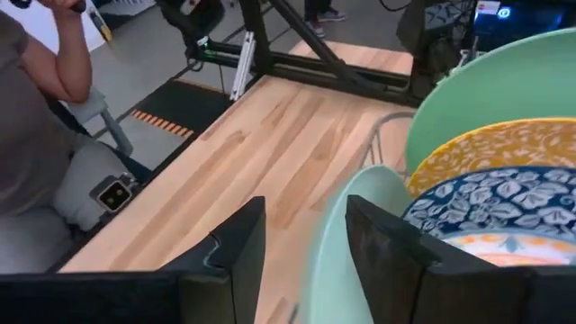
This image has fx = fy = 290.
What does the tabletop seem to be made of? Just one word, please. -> Wood
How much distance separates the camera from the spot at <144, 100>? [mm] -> about 2299 mm
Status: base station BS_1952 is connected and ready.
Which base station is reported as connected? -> The connected base station is BS_1952.
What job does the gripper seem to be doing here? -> It seems to be handling dishes at a rack.
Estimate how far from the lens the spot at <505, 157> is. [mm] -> about 224 mm
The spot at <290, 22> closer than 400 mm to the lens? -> no
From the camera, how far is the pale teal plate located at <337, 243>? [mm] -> about 207 mm
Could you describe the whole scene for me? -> A dark two-fingered gripper is at a pale green dish, beside several colorful patterned dishes standing on edge. They are over a light wooden tabletop with a black metal frame at the far side. A person in grey clothing sits at the left.
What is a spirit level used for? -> A spirit level is used to check whether a surface is perfectly horizontal or vertical.
